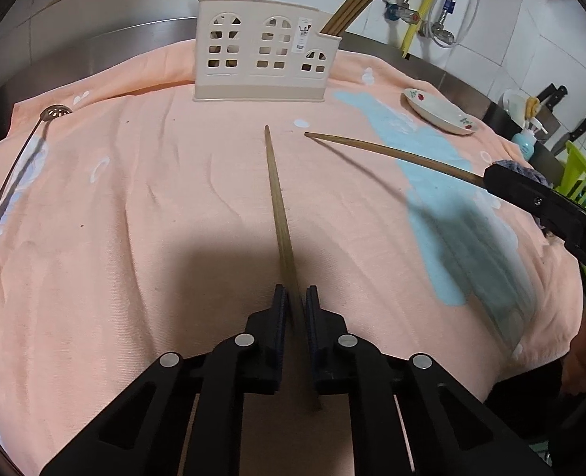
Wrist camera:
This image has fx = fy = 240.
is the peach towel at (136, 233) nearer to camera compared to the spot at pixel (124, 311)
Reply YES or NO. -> NO.
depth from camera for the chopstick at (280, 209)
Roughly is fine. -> 166 mm.
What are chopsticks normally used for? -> Picking up and eating food
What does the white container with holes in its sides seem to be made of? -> It seems to be made of plastic.
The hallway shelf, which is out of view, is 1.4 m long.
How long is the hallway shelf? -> The hallway shelf is 1.4 m long.
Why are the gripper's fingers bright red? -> The gripper's fingers are not red; they are black.
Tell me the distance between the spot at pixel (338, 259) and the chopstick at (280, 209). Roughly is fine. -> 52 mm.
